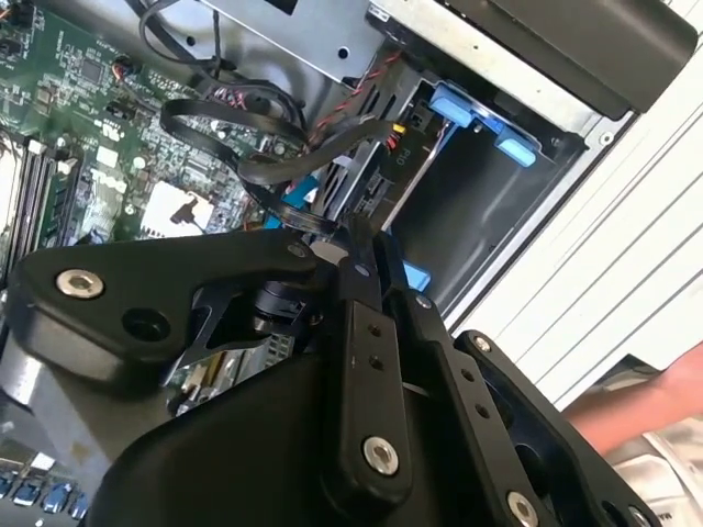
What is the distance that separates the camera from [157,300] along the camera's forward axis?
76 mm

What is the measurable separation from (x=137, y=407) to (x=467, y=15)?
14.4 centimetres

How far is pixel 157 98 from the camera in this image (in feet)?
0.966

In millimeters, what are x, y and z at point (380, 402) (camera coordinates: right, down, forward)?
(5, 25, 76)

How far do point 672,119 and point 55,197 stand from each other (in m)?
0.456

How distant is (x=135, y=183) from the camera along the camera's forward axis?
0.325 meters

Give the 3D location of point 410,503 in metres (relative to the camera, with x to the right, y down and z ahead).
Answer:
(0.010, 0.038, 0.069)

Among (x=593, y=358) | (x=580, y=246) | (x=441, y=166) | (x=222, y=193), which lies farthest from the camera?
(x=593, y=358)

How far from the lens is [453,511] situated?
7.1 cm

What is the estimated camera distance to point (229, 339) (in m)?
0.103

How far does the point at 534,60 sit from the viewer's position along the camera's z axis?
0.479 ft

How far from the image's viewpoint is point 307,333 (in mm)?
112

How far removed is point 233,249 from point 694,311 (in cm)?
62.3

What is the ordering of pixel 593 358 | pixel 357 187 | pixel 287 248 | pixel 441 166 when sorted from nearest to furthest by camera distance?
pixel 287 248
pixel 357 187
pixel 441 166
pixel 593 358

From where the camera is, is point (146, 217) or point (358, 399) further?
point (146, 217)

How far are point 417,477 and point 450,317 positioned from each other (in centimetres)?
13.7

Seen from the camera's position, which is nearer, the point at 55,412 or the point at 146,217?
the point at 55,412

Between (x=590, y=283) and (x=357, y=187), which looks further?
(x=590, y=283)

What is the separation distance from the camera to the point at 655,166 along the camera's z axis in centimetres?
33.7

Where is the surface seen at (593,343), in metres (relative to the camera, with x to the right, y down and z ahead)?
(0.244, 0.082, 0.433)

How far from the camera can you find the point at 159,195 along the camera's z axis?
0.324 metres

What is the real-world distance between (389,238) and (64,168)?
26.2cm

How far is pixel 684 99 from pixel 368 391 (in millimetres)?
362
